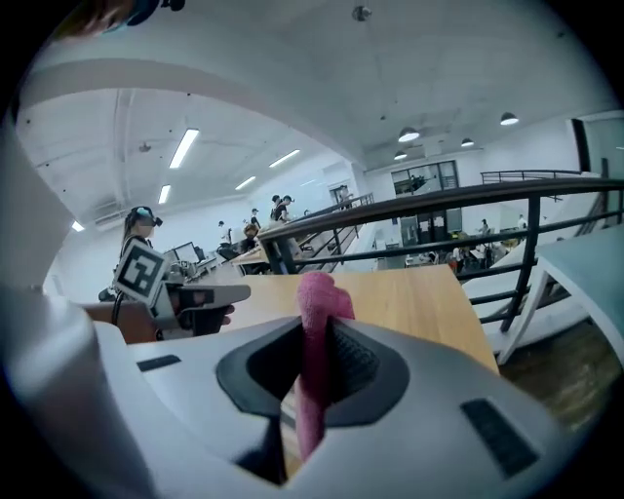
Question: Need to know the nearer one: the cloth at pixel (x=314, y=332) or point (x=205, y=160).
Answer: The cloth at pixel (x=314, y=332)

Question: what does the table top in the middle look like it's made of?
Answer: it looks like light brown wood or a wood-look board.

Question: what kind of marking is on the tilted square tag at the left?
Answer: it has a blocky black and white pattern, like a printed marker code.

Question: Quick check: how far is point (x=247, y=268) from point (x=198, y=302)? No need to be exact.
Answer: 6 ft

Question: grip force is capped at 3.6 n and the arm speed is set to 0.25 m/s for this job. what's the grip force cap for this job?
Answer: 3.6 n

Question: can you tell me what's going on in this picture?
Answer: a gripper holds something pink and fuzzy-looking over a table by a dark railing, in a big white room with people in the background.

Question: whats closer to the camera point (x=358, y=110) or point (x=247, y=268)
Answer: Point (x=247, y=268)

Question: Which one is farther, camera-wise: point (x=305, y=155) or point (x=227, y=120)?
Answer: Point (x=305, y=155)

